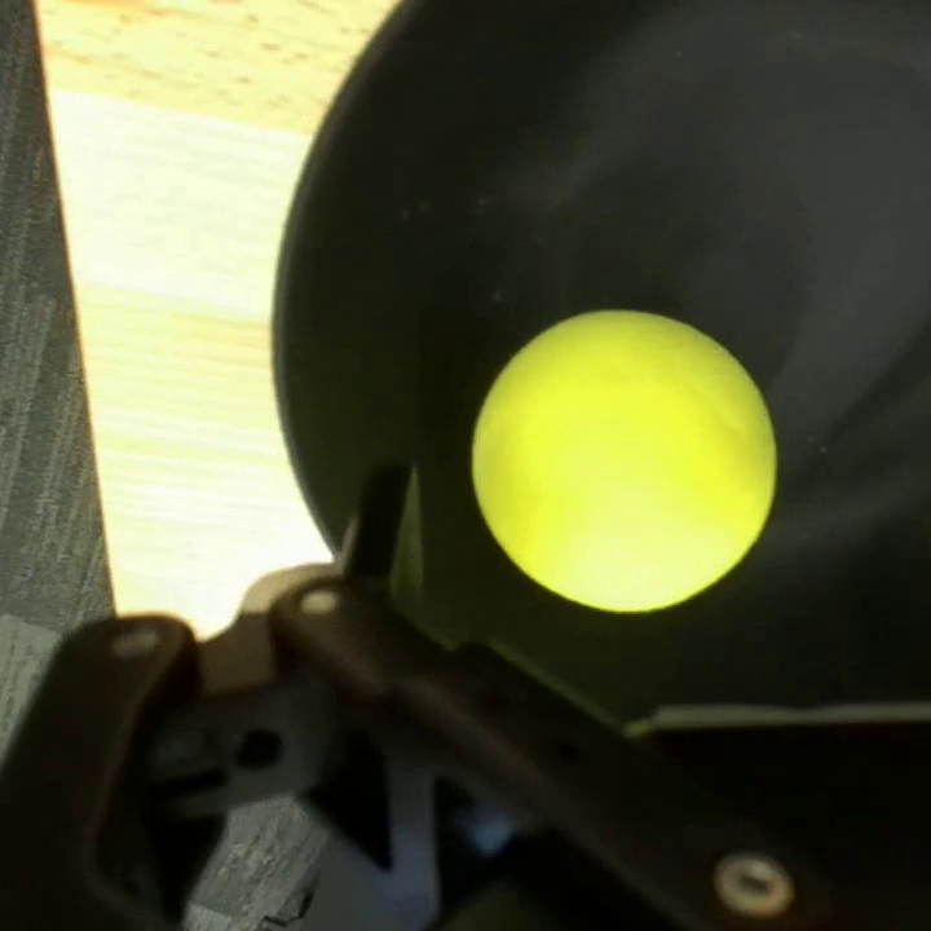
- width of the yellow ball at (x=621, y=428) in scene: 5.3 centimeters
